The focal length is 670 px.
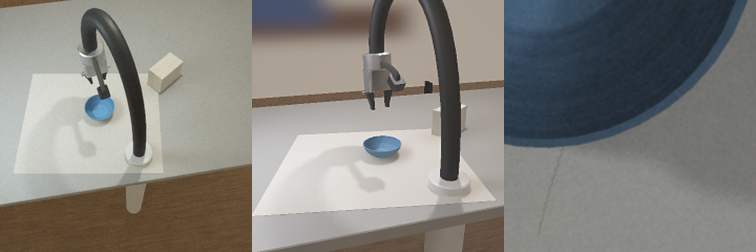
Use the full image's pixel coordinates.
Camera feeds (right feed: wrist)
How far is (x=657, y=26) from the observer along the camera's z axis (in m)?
0.20

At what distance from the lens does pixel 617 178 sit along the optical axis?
9.83 inches

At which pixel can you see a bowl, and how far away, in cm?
[545,7], 20.6 cm

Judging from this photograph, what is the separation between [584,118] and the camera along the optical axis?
202 millimetres

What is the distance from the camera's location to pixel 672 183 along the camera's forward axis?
254 millimetres

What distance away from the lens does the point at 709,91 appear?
9.24 inches
